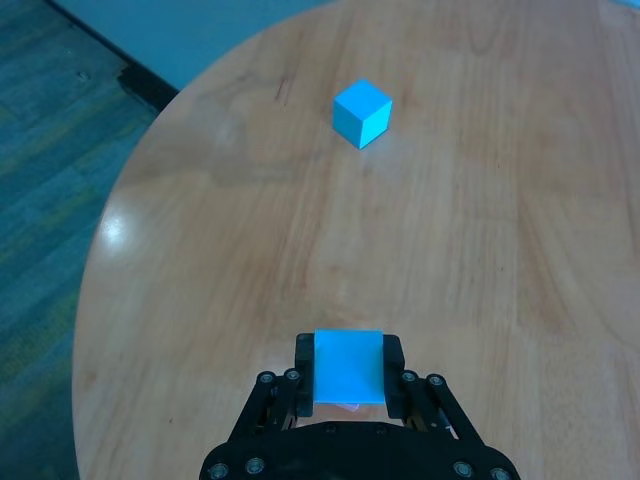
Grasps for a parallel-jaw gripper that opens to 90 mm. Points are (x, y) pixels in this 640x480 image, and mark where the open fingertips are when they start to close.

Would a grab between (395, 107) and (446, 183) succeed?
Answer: No

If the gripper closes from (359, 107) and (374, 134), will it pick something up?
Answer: No

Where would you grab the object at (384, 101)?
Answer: [[321, 101], [410, 135]]

